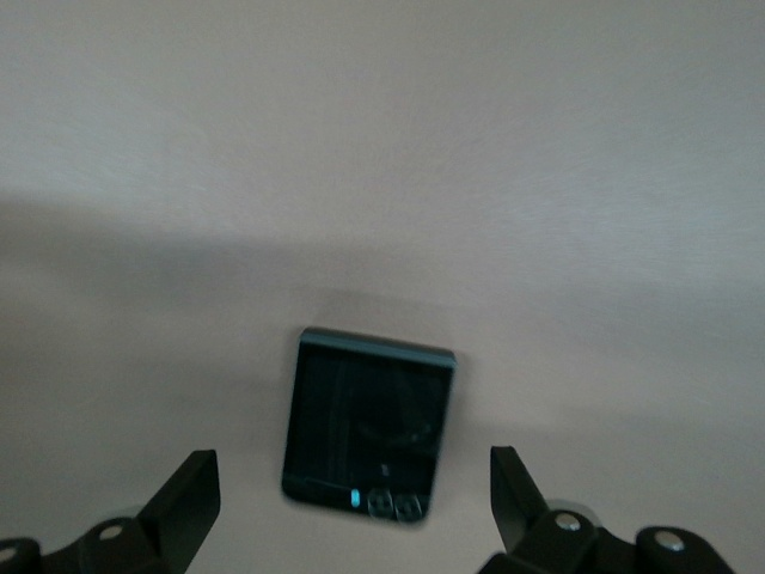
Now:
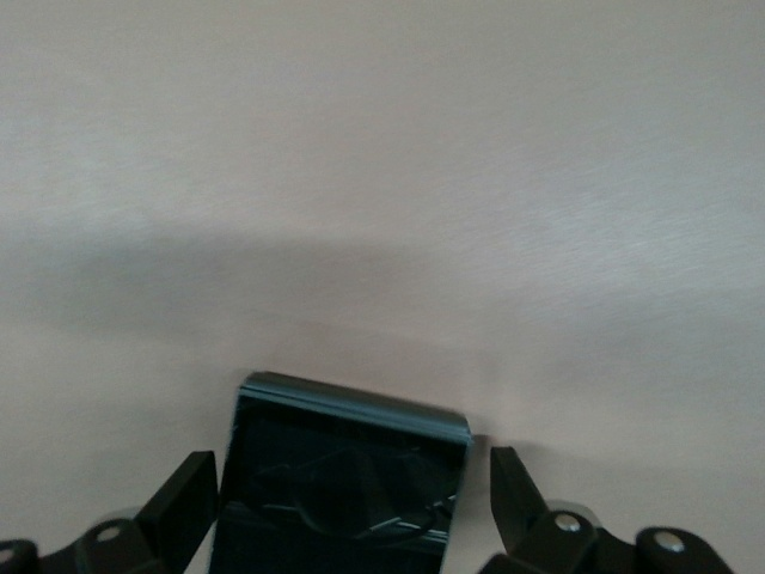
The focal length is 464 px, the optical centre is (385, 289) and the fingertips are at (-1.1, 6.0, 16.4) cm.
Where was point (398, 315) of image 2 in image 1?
[408, 285]
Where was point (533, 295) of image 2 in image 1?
[504, 268]
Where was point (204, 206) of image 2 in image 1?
[273, 213]
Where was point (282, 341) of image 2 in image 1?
[327, 305]
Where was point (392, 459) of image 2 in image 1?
[401, 380]
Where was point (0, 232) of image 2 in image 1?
[137, 236]
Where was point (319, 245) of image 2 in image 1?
[352, 239]
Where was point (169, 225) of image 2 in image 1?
[249, 227]
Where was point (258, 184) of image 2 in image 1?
[309, 198]
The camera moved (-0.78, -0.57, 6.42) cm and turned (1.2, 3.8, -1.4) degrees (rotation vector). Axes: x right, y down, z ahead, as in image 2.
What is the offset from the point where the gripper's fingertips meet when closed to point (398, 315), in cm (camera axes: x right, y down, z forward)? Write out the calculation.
Match in image 1: (408, 285)
Lens distortion: small
Corrected for the turn = (408, 285) rotated by (-1.2, -3.8, 1.4) degrees = (377, 295)
Parallax in x = 377 - 398 = -21 px
Pixels from centre = 377 - 385 = -8 px
Depth = (focal length * move right - pixels from centre * move ahead) / parallax = (464 * (-0.78) - (-8) * 6.42) / (-21) = (-361.92 - (-51.36)) / (-21) = -310.56 / (-21) = 14.8 cm
Right of the camera = (x - centre x) * depth / focal length = (398 - 385) * 14.8 / 464 = 0.4 cm
Down from the camera = (y - centre y) * depth / focal length = (315 - 289) * 14.8 / 464 = 0.8 cm
Offset = (right, down, depth) - fingertips = (0.4, 0.8, 14.8) - (-1.1, 6.0, 16.4) = (1.5, -5.2, -1.6) cm
If I closed now, would that point be between the fingertips? no
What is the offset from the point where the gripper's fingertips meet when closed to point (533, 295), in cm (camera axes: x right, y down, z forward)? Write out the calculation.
Match in image 1: (504, 268)
Lens distortion: small
Corrected for the turn = (504, 268) rotated by (-1.2, -3.8, 1.4) degrees = (472, 280)
Parallax in x = 472 - 533 = -61 px
Pixels from centre = 472 - 385 = 87 px
Depth = (focal length * move right - pixels from centre * move ahead) / parallax = (464 * (-0.78) - 87 * 6.42) / (-61) = (-361.92 - 558.54) / (-61) = -920.46 / (-61) = 15.1 cm
Right of the camera = (x - centre x) * depth / focal length = (533 - 385) * 15.1 / 464 = 4.8 cm
Down from the camera = (y - centre y) * depth / focal length = (295 - 289) * 15.1 / 464 = 0.2 cm
Offset = (right, down, depth) - fingertips = (4.8, 0.2, 15.1) - (-1.1, 6.0, 16.4) = (5.9, -5.8, -1.3) cm
If I closed now, would that point be between the fingertips? no
